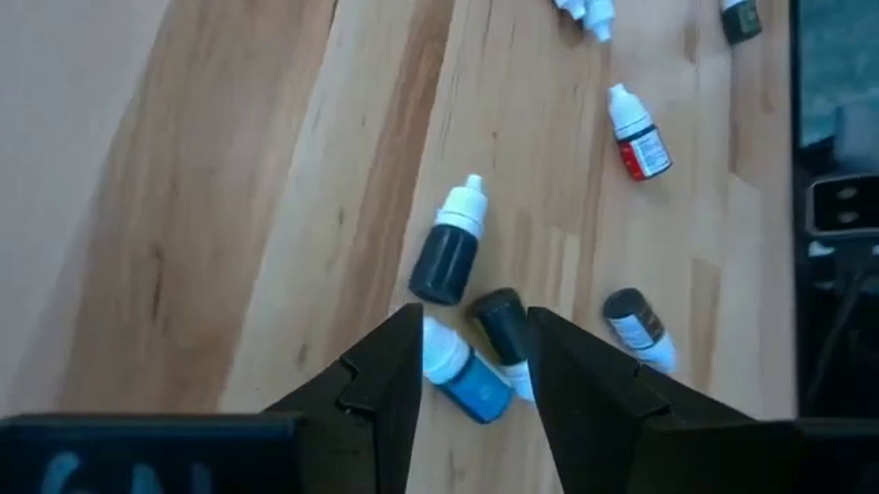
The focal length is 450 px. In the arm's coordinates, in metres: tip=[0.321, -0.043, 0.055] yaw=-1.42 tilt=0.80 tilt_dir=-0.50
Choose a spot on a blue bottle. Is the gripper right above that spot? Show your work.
Blue bottle: pixel (464, 380)
Where the gripper would land: (391, 339)
Error right in the picture ≈ 0.020 m
Error up in the picture ≈ -0.013 m
Picture right, in the arm's axes = (cos(yaw), sin(yaw)) = (cos(-1.42), sin(-1.42)) = (0.150, -0.989)
Picture up, in the arm's axes = (-sin(yaw), cos(yaw)) = (0.989, 0.150)
Move = error right * picture right + error up * picture up = 0.020 * (0.150, -0.989) + (-0.013) * (0.989, 0.150) = (-0.010, -0.022) m
Target = tip + move = (0.321, -0.043) + (-0.010, -0.022) = (0.311, -0.065) m
Distance to move = sqrt((-0.010)^2 + (-0.022)^2) = 0.024 m
Lined up (within 0.02 m)? 0.024 >= 0.02, so no
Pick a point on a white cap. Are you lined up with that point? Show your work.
White cap: pixel (463, 209)
Where the gripper would land: (391, 339)
Error right in the picture ≈ 0.018 m
Error up in the picture ≈ 0.045 m
Picture right, in the arm's axes = (cos(yaw), sin(yaw)) = (cos(-1.42), sin(-1.42)) = (0.150, -0.989)
Picture up, in the arm's axes = (-sin(yaw), cos(yaw)) = (0.989, 0.150)
Move = error right * picture right + error up * picture up = 0.018 * (0.150, -0.989) + 0.045 * (0.989, 0.150) = (0.047, -0.011) m
Target = tip + move = (0.321, -0.043) + (0.047, -0.011) = (0.368, -0.054) m
Distance to move = sqrt(0.047^2 + (-0.011)^2) = 0.048 m
Lined up (within 0.02 m)? 0.048 >= 0.02, so no
